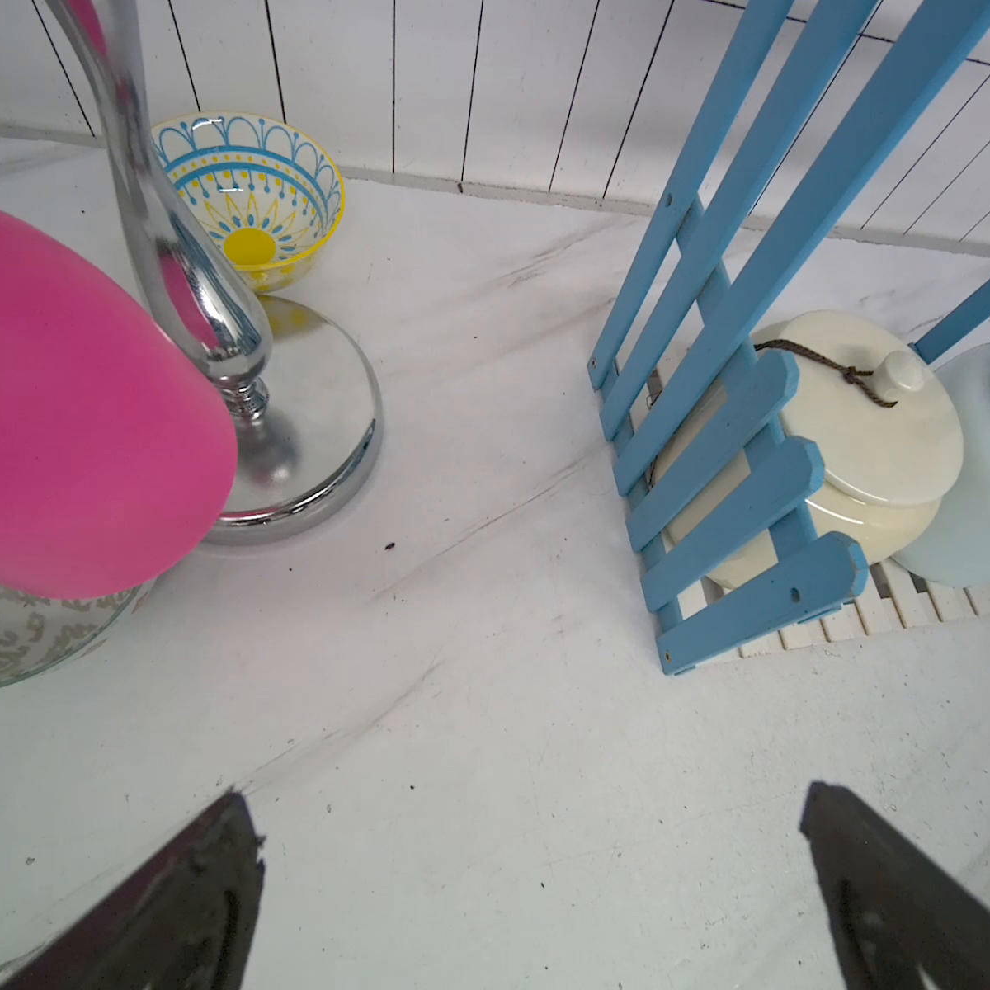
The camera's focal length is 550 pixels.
How far off is the chrome stand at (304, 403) from the hand's fingertips? No need to be exact. Don't use digits.
Answer:
Eleven inches
Which direction and how far sideways to align the fingertips with the blue-and-yellow patterned bowl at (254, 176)? No need to be exact. Don't use digits.
Answer:
Seven inches to the left
Please estimate how far the blue-and-yellow patterned bowl lies ahead of the gripper tips along its pointing axis. No need to be exact. Don't use digits.
Answer:
Fourteen inches
